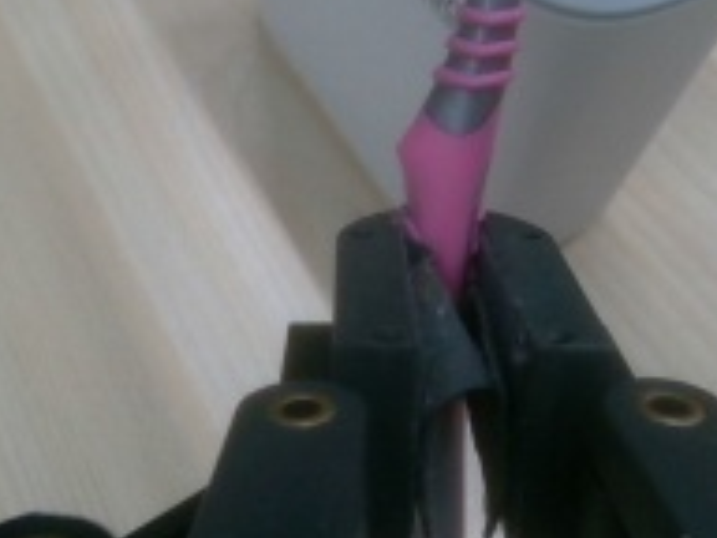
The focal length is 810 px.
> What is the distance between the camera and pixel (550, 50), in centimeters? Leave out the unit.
16.4
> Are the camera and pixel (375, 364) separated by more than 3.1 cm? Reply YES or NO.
YES
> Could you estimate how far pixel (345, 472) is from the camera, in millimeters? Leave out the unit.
64
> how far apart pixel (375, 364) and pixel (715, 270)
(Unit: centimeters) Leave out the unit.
22.0
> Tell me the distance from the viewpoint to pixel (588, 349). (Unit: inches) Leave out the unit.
3.0
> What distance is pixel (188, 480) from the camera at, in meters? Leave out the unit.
0.216
